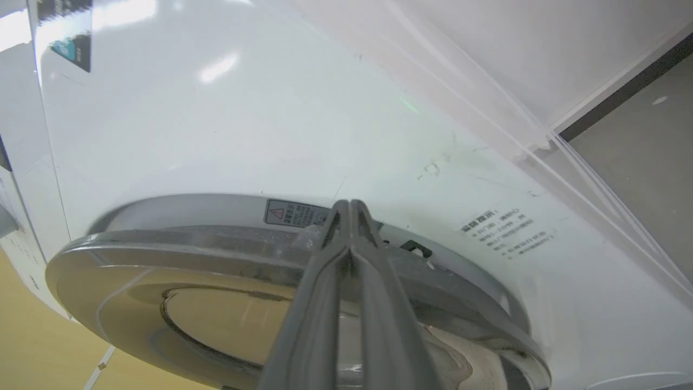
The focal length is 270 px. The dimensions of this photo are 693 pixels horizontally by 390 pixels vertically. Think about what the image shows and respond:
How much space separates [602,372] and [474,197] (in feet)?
1.164

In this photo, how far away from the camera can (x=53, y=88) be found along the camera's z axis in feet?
0.425

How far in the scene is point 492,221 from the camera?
149 millimetres

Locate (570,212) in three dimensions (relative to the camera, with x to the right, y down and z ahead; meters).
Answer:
(0.121, 0.011, 0.140)

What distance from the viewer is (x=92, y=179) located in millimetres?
170

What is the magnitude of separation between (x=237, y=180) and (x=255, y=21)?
0.082 m

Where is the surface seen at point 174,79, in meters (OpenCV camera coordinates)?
(-0.076, -0.050, 0.116)

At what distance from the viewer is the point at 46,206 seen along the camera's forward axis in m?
0.203

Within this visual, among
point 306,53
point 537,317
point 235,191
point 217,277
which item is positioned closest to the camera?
point 306,53

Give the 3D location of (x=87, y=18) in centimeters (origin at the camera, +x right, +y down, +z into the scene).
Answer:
(-10.7, -7.2, 10.4)

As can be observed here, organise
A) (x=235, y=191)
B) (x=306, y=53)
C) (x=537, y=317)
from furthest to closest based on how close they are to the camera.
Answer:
1. (x=537, y=317)
2. (x=235, y=191)
3. (x=306, y=53)

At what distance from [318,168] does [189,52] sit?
0.074m

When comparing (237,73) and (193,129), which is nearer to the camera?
(237,73)

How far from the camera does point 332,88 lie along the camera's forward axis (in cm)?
10.9

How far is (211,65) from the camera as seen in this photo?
109mm

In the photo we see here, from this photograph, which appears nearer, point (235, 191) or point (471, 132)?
point (471, 132)

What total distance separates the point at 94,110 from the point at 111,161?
0.035 meters

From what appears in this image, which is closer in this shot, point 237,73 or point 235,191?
point 237,73

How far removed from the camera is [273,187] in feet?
0.491

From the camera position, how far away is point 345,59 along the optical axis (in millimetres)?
101

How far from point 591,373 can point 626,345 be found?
85 millimetres

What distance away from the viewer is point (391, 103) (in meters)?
0.110
